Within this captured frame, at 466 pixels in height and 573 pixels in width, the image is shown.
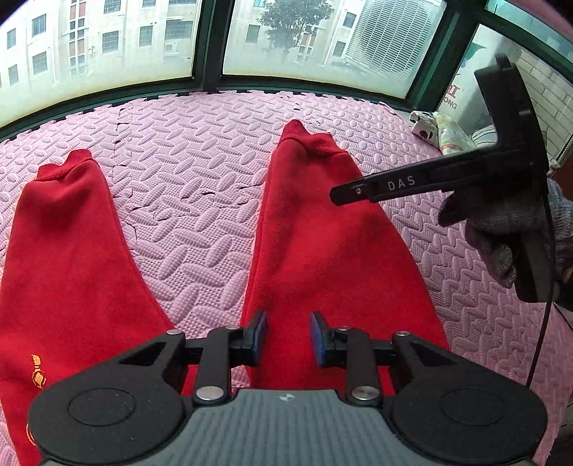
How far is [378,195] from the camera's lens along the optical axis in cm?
17.3

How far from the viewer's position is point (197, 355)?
0.09 m

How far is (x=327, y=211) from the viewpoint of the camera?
0.764 feet

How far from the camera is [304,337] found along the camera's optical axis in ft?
0.52

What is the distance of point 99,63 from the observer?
285mm

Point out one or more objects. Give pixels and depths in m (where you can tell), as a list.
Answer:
- black cable (540, 340)
- pink foam mat (193, 200): 0.229 m

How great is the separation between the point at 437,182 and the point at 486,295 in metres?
0.19

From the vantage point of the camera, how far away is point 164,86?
37.3cm

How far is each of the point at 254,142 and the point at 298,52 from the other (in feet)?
1.06

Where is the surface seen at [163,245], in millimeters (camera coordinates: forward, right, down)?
(193, -98, -6)

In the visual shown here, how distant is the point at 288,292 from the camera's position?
0.17 meters

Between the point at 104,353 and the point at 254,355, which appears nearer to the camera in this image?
the point at 254,355

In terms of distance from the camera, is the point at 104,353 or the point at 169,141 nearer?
the point at 104,353

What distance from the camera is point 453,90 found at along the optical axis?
718 mm

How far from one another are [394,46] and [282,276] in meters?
0.69

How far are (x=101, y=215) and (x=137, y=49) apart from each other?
367 mm

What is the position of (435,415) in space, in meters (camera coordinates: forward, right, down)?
(0.046, 0.034, 0.037)

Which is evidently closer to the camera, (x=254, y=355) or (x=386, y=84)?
(x=254, y=355)
